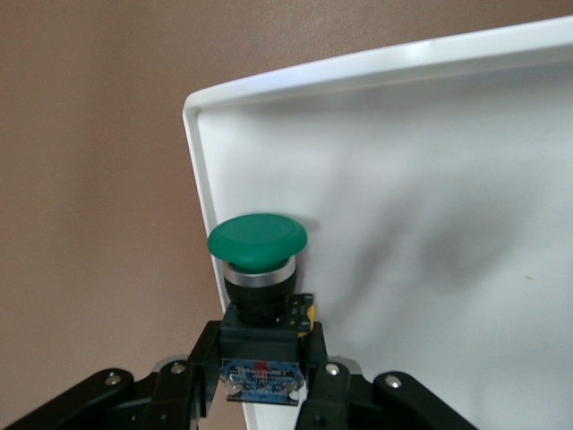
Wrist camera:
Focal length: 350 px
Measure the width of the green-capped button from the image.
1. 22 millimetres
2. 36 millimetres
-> 2
